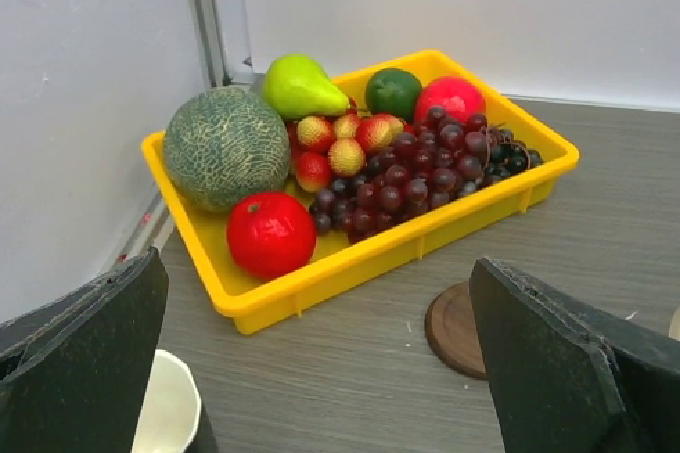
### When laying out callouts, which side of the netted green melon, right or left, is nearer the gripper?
Right

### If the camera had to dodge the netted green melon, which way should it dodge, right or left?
Right

